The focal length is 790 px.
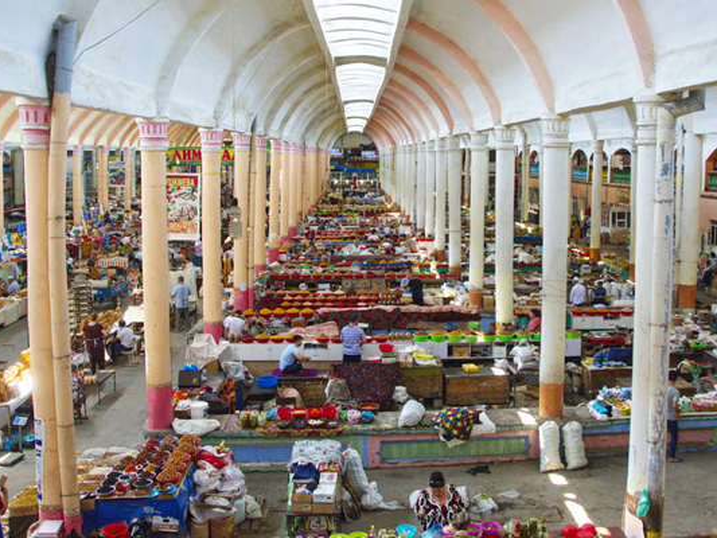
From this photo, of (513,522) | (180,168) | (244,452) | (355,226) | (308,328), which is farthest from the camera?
(355,226)

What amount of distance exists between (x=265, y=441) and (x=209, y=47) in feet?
20.5

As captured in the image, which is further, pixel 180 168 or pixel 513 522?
pixel 180 168

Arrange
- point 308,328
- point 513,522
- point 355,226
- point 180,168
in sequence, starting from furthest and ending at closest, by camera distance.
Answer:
point 355,226
point 180,168
point 308,328
point 513,522

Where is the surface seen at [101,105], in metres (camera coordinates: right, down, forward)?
(-2.83, -1.80, 8.87)

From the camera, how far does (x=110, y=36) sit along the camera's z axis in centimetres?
870

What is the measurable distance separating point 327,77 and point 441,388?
1353 centimetres

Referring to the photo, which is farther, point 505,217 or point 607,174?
point 607,174

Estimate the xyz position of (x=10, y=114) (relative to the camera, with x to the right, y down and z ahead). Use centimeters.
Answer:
(-1242, -550, 2887)

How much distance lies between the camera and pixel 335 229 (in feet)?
106

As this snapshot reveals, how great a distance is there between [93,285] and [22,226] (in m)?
16.3

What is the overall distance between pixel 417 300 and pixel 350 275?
11.1 ft

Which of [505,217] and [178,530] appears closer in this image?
[178,530]

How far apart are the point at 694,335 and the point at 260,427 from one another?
875 centimetres

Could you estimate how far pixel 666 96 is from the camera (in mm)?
7566

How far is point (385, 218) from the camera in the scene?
3907 cm

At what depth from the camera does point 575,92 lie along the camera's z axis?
9.98 metres

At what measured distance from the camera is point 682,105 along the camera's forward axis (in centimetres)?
747

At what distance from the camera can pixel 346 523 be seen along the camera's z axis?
8.86 m

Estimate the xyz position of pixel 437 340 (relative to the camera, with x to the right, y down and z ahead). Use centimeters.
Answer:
(140, 126, 1385)

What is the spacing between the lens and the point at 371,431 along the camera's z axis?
33.8 ft

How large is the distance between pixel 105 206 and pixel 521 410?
3654 centimetres

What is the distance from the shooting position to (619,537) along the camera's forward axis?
7.39 m
